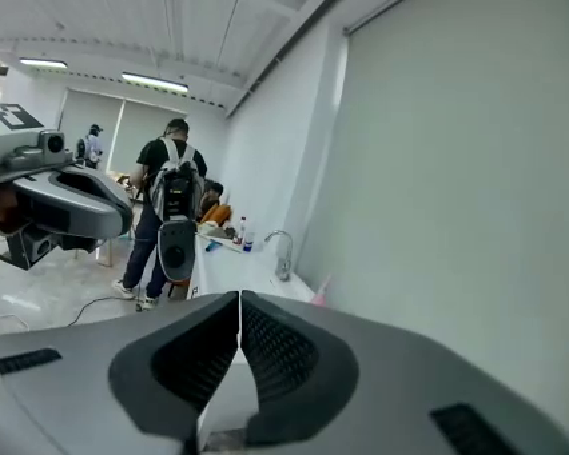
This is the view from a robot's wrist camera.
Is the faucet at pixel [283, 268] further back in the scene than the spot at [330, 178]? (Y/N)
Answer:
N
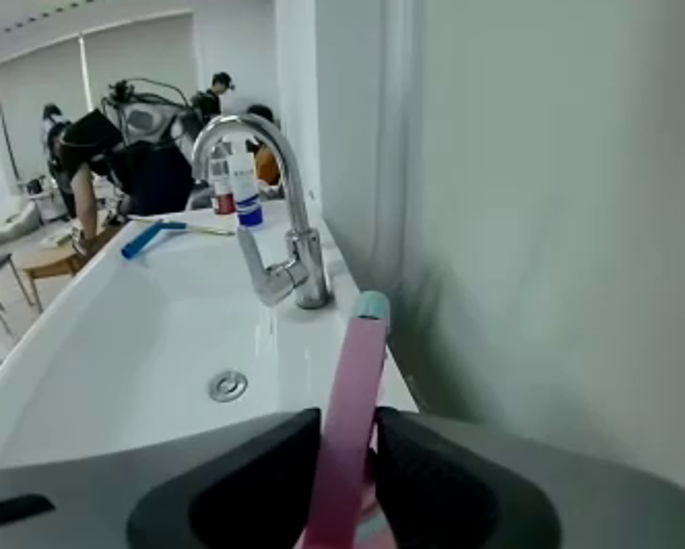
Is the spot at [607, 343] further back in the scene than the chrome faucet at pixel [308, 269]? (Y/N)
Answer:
N
